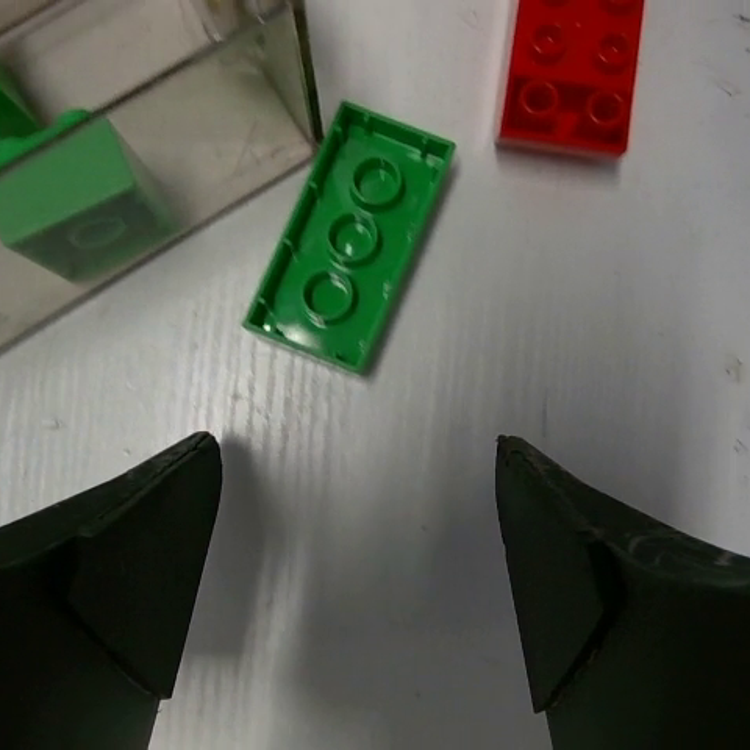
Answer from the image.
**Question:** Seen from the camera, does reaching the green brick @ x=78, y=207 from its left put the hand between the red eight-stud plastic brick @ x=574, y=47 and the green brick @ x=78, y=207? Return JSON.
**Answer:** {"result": "no"}

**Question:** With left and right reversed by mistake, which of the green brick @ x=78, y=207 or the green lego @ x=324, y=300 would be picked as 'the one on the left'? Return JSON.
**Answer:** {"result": "the green lego"}

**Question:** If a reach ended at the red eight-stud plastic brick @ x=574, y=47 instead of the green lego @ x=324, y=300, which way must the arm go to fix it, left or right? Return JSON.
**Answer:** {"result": "left"}

